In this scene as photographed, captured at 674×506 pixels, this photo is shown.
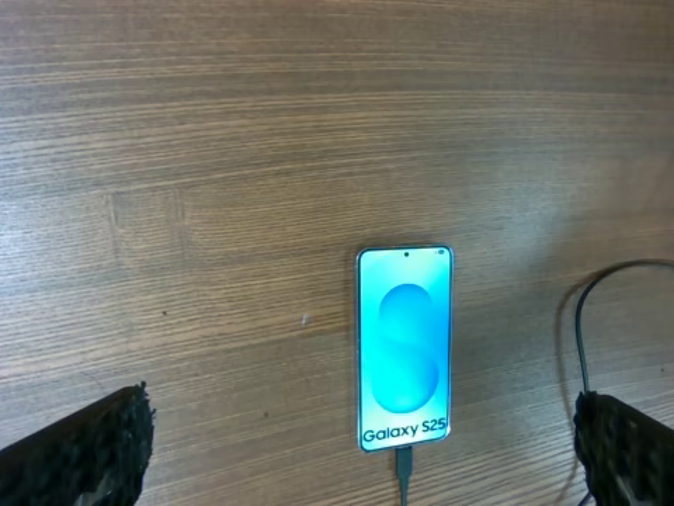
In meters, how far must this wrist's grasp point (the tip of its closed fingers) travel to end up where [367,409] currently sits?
0.234

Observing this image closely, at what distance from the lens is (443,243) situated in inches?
12.76

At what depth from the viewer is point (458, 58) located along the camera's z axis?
12.21 inches

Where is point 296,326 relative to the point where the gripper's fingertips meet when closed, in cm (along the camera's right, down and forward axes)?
(-3.3, 1.5, 21.0)

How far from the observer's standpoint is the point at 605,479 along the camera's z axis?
8.5 centimetres

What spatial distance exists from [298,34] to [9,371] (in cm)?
25.8

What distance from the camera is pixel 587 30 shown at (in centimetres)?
33.3

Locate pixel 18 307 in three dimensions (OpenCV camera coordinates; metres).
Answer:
(-0.176, 0.030, 0.265)

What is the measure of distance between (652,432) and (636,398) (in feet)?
1.312

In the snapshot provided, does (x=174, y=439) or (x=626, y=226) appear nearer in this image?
(x=174, y=439)

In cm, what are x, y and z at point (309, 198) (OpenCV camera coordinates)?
(-1.7, -3.5, 29.7)

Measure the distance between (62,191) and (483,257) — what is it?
10.77 inches

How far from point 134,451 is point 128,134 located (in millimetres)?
221

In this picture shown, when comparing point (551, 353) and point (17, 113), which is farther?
point (551, 353)

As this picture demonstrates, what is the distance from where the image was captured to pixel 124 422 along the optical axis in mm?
88

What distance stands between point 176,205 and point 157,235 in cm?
2.0

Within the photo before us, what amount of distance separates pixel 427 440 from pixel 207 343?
0.570 ft

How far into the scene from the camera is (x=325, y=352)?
311mm

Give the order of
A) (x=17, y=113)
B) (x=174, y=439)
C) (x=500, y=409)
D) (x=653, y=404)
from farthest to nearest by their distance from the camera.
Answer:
(x=653, y=404), (x=500, y=409), (x=174, y=439), (x=17, y=113)

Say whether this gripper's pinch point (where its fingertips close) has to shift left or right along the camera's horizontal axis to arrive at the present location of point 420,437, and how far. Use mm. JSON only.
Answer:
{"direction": "right", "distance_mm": 55}

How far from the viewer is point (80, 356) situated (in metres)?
0.276

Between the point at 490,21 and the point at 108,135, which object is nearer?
the point at 108,135

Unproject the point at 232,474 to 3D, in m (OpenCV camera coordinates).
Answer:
(-0.069, 0.147, 0.306)

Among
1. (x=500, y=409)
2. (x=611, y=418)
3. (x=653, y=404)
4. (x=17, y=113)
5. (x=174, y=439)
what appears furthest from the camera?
(x=653, y=404)

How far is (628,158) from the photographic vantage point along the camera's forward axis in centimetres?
35.6

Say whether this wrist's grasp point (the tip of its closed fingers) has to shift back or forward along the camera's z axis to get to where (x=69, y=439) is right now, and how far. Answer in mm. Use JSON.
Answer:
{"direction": "back", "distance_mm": 21}

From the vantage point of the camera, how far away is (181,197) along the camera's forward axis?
0.279 m
